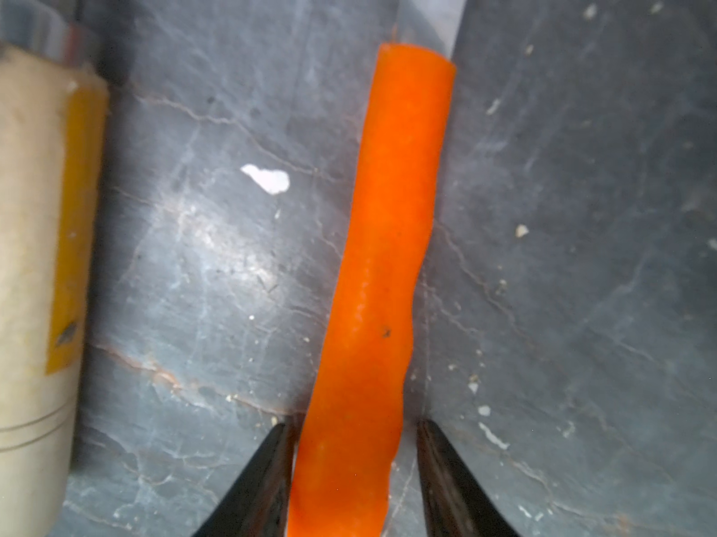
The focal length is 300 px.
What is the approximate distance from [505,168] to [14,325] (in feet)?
0.370

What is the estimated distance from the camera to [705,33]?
6.2 centimetres

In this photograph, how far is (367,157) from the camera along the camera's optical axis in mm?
64

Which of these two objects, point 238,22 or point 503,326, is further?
point 503,326

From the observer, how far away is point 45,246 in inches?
2.40

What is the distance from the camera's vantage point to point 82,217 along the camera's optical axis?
0.211 ft

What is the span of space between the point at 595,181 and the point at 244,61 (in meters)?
0.084

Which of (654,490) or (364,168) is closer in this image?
(364,168)

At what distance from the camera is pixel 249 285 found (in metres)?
0.081

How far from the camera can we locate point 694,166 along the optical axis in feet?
0.230

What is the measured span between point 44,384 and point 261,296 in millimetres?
53

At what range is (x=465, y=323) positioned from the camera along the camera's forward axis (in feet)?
0.275

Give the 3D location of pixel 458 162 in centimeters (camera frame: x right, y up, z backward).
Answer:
(2.3, 2.3, -7.1)

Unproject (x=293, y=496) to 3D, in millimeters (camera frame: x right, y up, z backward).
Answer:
(-18, -59, -83)

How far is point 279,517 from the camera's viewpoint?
82 millimetres

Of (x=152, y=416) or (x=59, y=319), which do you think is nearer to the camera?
(x=59, y=319)

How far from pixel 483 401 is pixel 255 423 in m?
0.072

